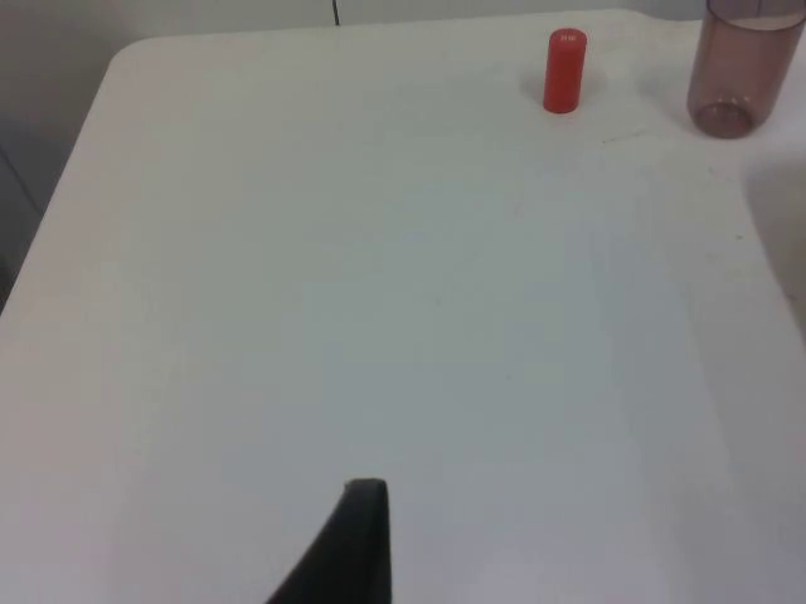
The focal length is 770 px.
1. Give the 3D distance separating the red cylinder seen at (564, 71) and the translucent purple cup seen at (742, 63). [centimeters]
12.9
